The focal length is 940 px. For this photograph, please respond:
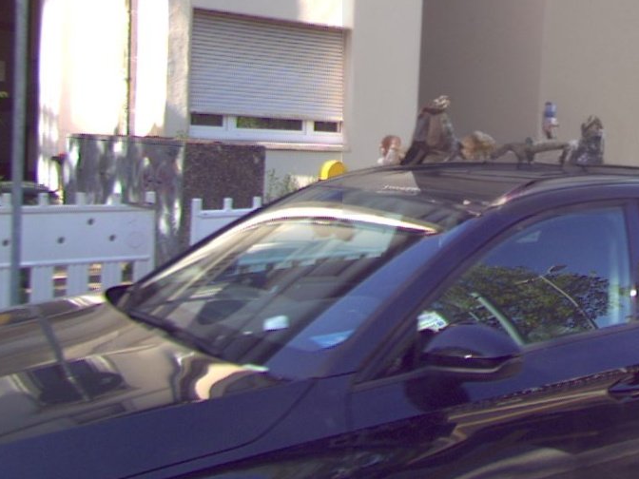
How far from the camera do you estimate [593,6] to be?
17225 millimetres

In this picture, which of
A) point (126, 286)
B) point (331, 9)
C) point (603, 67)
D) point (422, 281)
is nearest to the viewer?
point (126, 286)

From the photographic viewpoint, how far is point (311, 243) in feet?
9.76

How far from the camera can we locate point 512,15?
53.7ft

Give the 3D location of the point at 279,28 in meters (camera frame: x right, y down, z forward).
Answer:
(-0.54, -2.87, 13.44)

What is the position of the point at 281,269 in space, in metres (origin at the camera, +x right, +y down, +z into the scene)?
(-0.12, 0.10, 3.55)

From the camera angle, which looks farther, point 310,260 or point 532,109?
point 532,109

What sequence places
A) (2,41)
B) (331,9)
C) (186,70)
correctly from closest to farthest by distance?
(186,70), (331,9), (2,41)

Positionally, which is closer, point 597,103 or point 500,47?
point 500,47

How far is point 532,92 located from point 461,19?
2.77 meters

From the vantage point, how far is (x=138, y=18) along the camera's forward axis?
42.8 feet

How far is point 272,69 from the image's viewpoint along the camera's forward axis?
44.2ft

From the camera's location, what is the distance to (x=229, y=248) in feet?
11.6

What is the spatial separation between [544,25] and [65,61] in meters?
8.39

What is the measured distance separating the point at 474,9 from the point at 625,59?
3.83 metres

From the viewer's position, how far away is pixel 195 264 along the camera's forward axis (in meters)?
3.30

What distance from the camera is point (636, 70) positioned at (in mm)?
17453

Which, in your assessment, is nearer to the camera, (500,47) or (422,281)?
(422,281)

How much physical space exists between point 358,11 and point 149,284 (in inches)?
438

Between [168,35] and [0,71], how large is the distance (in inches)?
156

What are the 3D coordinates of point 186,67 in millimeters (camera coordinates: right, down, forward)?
(-1665, -2139, 12505)

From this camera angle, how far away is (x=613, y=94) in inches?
701

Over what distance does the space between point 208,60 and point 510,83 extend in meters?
6.33
